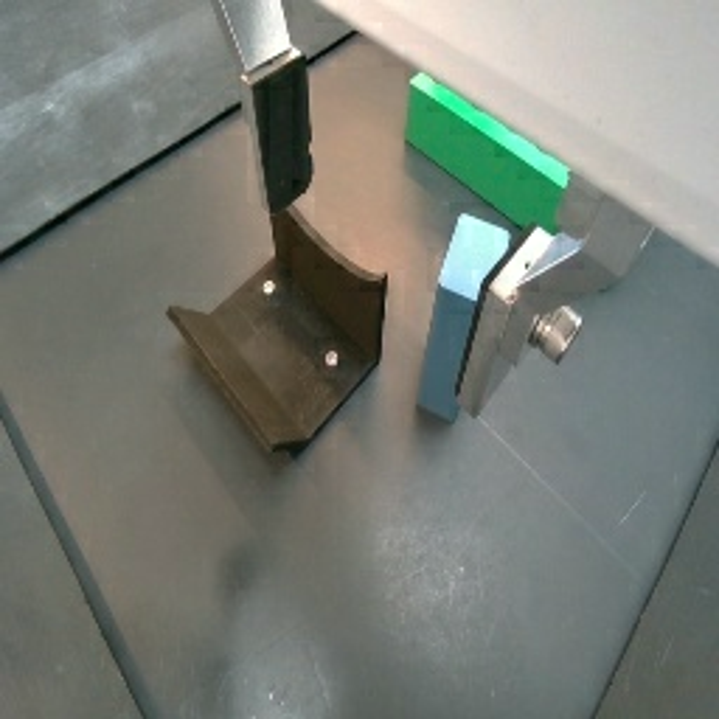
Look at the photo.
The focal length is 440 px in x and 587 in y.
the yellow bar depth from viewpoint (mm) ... not in view
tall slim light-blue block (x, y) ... (459, 315)
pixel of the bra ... not in the image
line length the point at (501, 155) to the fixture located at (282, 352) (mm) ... 234
